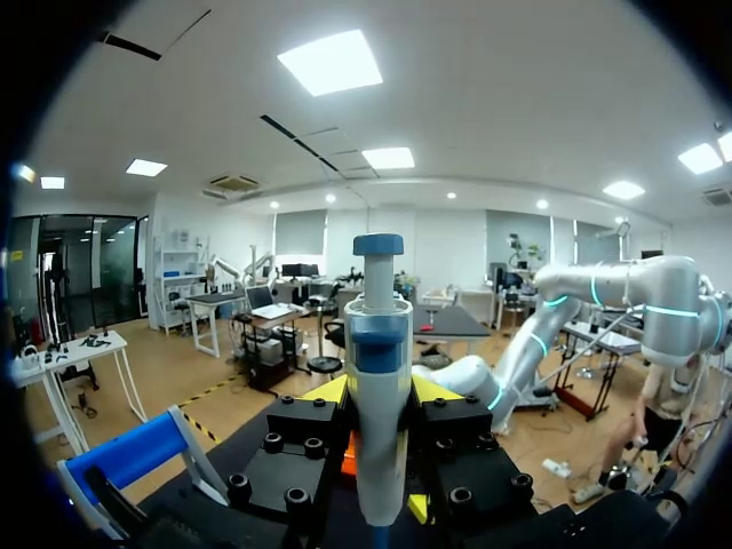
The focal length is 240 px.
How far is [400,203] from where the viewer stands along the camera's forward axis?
5086 mm

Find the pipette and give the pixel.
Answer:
(379, 389)

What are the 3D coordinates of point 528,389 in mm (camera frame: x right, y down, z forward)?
(1472, 1006, 1874)

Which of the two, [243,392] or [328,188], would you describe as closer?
[243,392]

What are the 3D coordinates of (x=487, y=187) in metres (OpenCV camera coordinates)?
(1.745, -1.568, 3.339)

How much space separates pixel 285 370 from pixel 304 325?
1.82 m

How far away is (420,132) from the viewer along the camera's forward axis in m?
2.14

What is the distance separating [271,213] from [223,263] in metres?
3.80

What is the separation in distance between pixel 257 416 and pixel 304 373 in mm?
1968

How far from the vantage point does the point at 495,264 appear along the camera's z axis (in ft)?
15.96

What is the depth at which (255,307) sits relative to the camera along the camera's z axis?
6.923 feet

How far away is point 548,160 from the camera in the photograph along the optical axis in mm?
2135

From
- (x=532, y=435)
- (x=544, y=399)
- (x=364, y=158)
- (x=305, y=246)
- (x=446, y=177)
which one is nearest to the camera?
(x=532, y=435)

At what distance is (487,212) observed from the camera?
189.58 inches

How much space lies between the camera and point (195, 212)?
3828mm

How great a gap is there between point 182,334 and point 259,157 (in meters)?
3.18

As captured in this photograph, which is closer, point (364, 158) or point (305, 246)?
point (364, 158)

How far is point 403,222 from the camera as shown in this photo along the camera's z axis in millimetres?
5211
